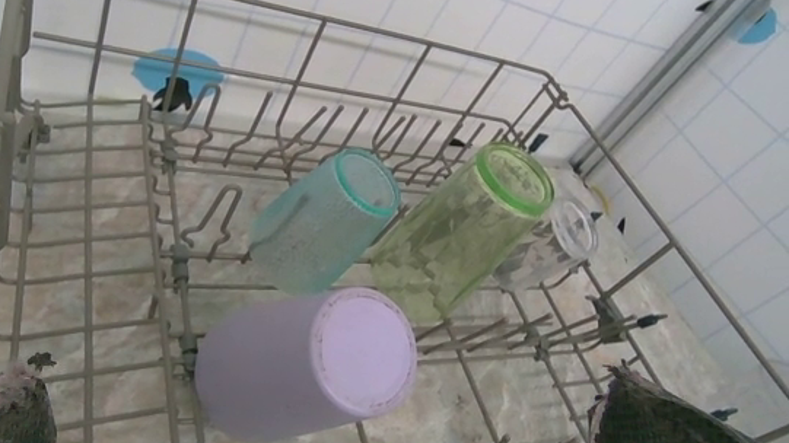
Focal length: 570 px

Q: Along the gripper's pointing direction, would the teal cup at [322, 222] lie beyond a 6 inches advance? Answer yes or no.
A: yes
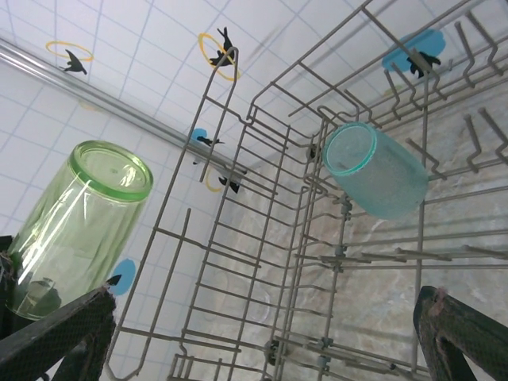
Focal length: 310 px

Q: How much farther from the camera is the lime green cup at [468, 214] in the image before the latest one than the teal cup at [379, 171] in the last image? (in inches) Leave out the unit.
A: 5
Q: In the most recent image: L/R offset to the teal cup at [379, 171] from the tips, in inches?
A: 4 right
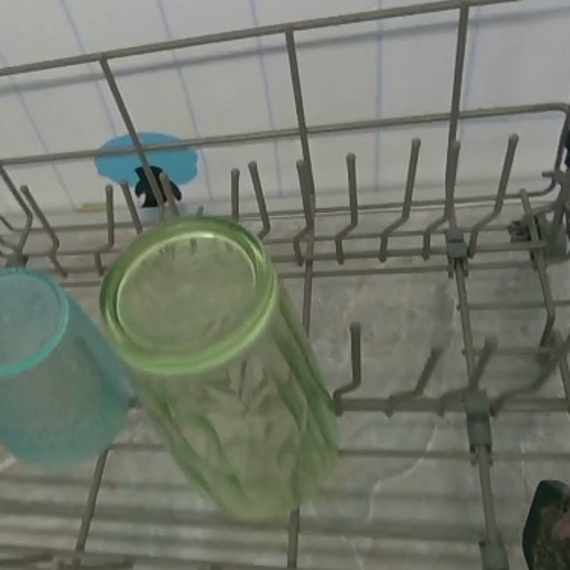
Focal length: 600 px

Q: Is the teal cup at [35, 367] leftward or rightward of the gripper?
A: left
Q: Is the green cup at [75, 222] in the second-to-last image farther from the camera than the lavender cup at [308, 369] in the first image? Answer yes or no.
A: no
